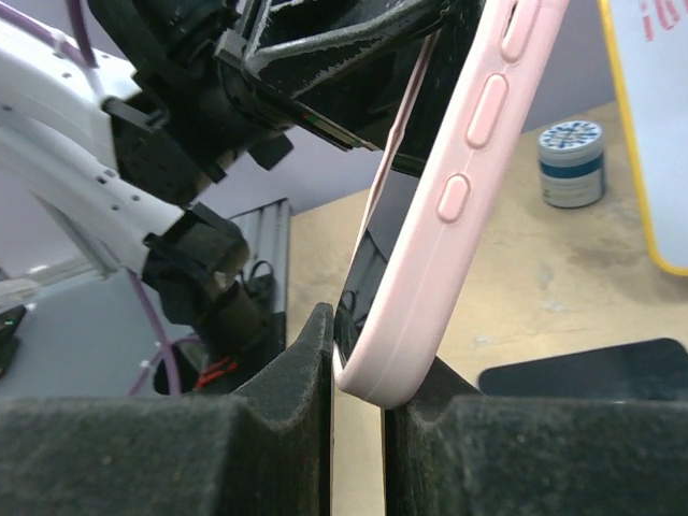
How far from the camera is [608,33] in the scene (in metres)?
0.350

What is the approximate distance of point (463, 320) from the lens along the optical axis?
415 mm

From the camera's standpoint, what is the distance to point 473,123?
0.225 feet

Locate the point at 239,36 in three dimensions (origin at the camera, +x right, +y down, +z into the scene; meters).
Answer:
(-0.038, -0.081, 0.173)

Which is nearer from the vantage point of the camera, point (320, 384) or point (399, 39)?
point (320, 384)

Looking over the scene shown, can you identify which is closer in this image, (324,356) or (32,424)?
(32,424)

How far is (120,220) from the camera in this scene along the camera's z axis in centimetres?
38.7

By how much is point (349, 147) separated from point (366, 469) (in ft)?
0.803

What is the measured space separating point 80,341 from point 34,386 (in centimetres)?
7.0

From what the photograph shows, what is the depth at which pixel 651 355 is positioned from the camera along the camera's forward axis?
31.6 centimetres

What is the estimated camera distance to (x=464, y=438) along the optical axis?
0.035 metres

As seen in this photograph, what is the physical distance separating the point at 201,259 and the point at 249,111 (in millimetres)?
184

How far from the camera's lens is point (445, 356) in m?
0.393

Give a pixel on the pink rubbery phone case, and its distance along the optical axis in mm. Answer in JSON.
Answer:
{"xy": [460, 194], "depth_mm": 68}

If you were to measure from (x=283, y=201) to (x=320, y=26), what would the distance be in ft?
1.887

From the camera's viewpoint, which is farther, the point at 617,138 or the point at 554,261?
the point at 617,138

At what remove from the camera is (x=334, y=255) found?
22.54 inches

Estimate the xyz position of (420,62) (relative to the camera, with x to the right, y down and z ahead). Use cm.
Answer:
(2.3, -5.8, 13.9)
